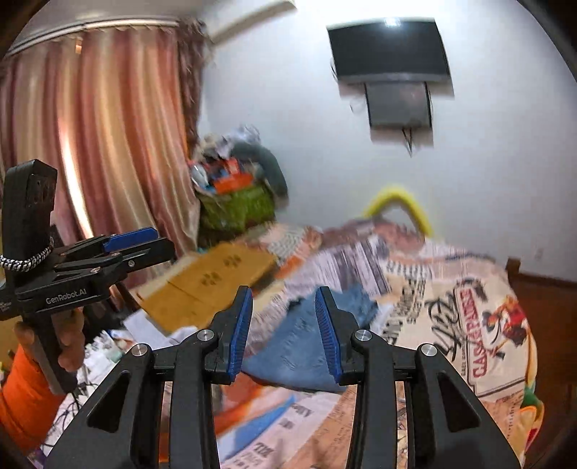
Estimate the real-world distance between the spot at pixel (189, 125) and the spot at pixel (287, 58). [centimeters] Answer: approx 106.4 centimeters
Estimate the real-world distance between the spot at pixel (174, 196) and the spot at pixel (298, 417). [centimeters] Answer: approx 171.8 centimeters
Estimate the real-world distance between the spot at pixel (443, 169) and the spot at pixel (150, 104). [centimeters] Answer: approx 220.8 centimeters
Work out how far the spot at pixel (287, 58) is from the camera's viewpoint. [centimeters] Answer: It's about 127.2 centimeters away.
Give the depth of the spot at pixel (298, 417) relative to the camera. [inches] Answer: Roughly 10.6 inches from the viewpoint.
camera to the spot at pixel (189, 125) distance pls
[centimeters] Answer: It's 175.0 centimeters away.
